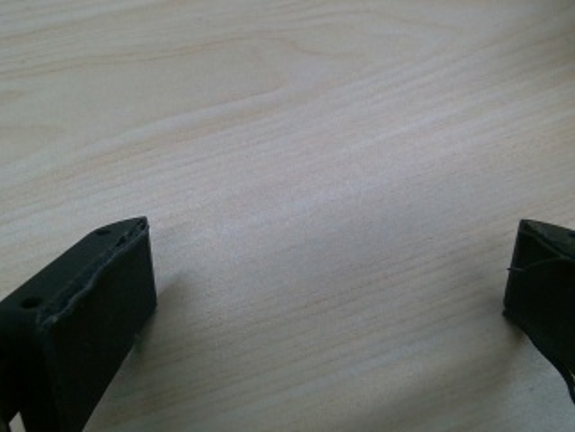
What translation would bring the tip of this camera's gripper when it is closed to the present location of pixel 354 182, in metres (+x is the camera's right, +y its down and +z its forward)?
(0.008, -0.017, 0.001)

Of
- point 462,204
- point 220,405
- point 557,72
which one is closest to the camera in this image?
point 220,405

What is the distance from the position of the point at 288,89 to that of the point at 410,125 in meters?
0.042

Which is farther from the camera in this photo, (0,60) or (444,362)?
(0,60)

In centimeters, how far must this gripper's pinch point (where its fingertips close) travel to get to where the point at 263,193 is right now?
2.3

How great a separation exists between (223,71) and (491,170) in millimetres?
94

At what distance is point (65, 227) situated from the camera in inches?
4.38

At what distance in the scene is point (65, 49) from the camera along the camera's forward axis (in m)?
0.144

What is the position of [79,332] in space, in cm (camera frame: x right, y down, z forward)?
(-3.5, 1.9, 6.6)

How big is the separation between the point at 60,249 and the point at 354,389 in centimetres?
8.7

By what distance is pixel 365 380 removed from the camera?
3.58 inches

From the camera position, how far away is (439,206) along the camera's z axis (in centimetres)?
11.0

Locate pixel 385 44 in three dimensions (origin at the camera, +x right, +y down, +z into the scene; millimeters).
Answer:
(36, -62, 141)

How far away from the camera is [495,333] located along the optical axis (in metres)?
0.095

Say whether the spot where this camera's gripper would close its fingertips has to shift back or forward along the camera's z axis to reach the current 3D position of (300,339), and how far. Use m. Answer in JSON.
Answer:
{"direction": "back", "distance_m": 0.018}

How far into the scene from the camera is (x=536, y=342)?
0.081 m

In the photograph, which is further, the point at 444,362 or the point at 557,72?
the point at 557,72

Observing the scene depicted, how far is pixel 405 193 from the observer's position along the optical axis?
113mm

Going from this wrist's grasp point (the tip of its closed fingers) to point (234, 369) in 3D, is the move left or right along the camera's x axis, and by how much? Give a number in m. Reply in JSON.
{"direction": "left", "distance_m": 0.024}

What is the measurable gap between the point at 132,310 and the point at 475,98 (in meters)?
0.121

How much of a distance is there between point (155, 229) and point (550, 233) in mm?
96

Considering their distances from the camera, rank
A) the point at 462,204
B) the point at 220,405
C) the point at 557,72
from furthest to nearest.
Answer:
1. the point at 557,72
2. the point at 462,204
3. the point at 220,405

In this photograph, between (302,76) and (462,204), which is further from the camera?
(302,76)

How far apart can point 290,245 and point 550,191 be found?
0.255 ft

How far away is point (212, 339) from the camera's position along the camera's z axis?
9.6 cm

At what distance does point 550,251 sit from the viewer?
0.242ft

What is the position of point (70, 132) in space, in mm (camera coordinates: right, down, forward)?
(-70, -27, 126)
